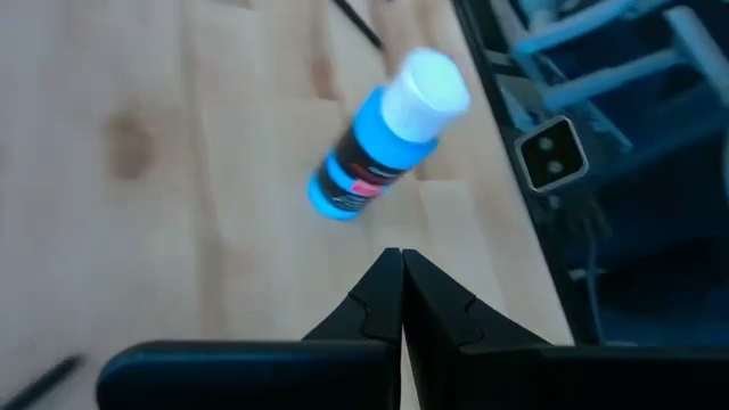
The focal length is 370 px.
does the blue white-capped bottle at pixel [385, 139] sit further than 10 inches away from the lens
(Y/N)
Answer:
N.
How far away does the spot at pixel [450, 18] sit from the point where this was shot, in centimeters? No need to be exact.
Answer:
33 centimeters.
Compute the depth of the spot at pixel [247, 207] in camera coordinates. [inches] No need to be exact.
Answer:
7 inches.
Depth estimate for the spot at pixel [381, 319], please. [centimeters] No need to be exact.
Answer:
7 centimeters.
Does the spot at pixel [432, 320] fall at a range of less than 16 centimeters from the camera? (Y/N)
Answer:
Y.
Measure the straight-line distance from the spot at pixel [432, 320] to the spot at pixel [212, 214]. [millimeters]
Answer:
141 millimeters.
